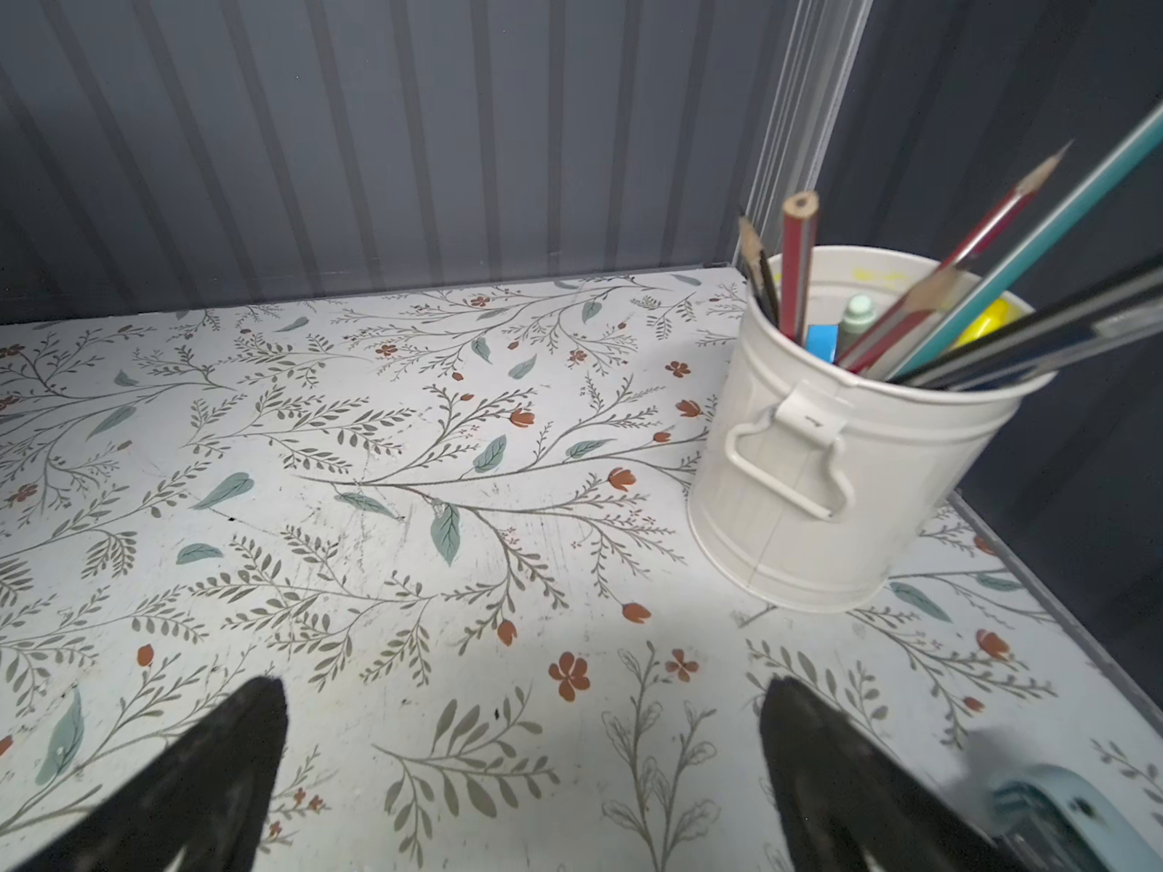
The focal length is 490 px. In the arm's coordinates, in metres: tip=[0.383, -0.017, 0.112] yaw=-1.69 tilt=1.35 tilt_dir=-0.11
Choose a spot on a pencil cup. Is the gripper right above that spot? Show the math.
Pencil cup: pixel (834, 461)
Where the gripper would land: (524, 848)
Gap right in the picture ≈ 0.100 m
Gap up in the picture ≈ 0.072 m
Picture right, in the arm's axes = (cos(yaw), sin(yaw)) = (cos(-1.69), sin(-1.69)) = (-0.119, -0.993)
Picture up, in the arm's axes = (-sin(yaw), cos(yaw)) = (0.993, -0.119)
Move = gap right · picture right + gap up · picture up = 0.100 · (-0.119, -0.993) + 0.072 · (0.993, -0.119) = (0.060, -0.108) m
Target = tip + move = (0.383, -0.017) + (0.060, -0.108) = (0.443, -0.125) m
Distance to move = √(0.060² + (-0.108)²) = 0.124 m
Lined up (within 0.02 m)? 0.124 ≥ 0.02, so no
